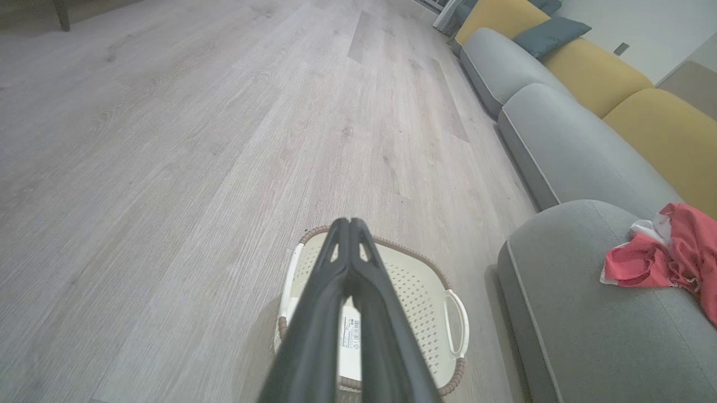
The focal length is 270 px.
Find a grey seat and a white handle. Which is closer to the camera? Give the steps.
Grey seat: pixel (501, 66), depth: about 190.0 cm
White handle: pixel (459, 351), depth: about 42.2 cm
Depths: 42.2 < 190.0
Answer: white handle
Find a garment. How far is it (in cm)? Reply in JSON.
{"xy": [658, 245], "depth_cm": 47.2}
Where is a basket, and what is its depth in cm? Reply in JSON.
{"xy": [424, 293], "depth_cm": 53.8}
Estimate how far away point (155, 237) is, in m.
0.501
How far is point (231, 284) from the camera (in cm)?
50.3
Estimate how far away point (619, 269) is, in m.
0.488
